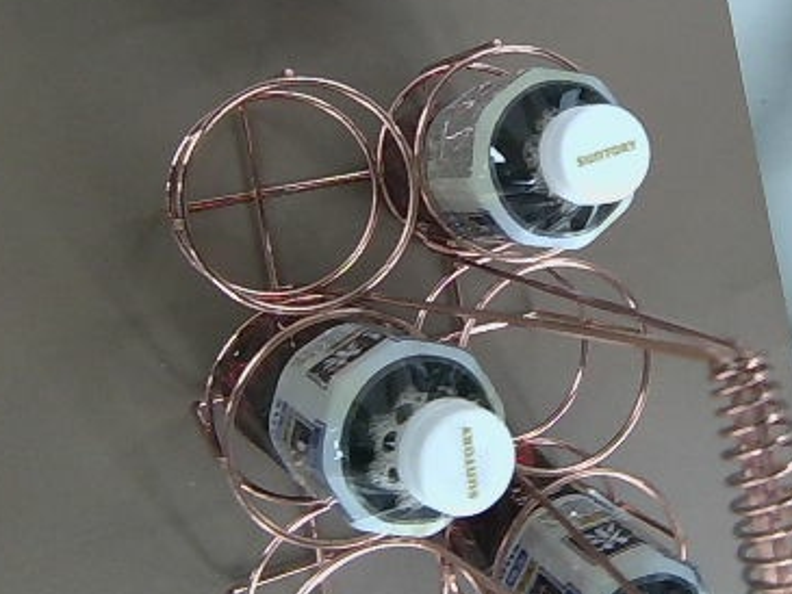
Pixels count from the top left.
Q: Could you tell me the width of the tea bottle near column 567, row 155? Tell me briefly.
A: Roughly 0.069 meters.
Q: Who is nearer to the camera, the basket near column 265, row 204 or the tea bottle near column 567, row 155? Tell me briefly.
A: The nearer one is the tea bottle.
